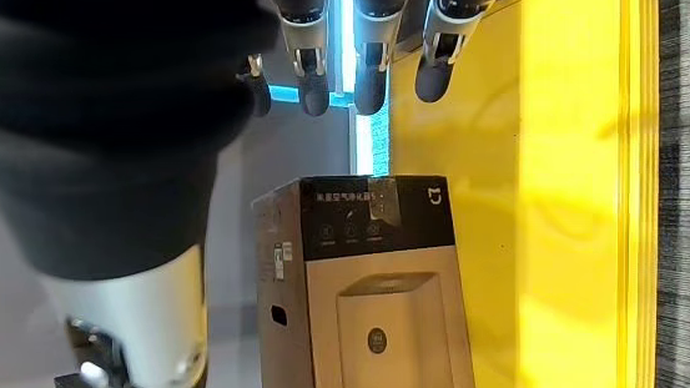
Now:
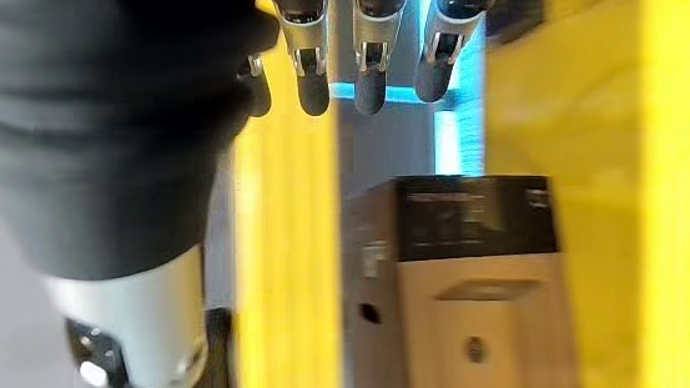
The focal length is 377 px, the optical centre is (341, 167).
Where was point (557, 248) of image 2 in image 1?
[452, 241]
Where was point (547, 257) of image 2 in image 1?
[441, 250]
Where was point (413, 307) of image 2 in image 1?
[318, 305]
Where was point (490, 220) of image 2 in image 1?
[392, 217]
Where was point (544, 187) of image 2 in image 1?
[441, 187]
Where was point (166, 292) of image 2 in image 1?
on the gripper
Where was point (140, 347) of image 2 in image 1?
on the gripper
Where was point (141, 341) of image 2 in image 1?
on the gripper
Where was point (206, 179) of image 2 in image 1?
on the gripper
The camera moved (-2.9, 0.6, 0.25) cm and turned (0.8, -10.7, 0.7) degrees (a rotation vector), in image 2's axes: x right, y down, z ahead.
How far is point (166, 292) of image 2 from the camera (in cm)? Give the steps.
Same point in image 1: it moves with the camera, so can't triangulate
Depth ≈ 8.3 cm
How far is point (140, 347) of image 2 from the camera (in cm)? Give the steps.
Same point in image 1: it moves with the camera, so can't triangulate
Depth ≈ 8.9 cm
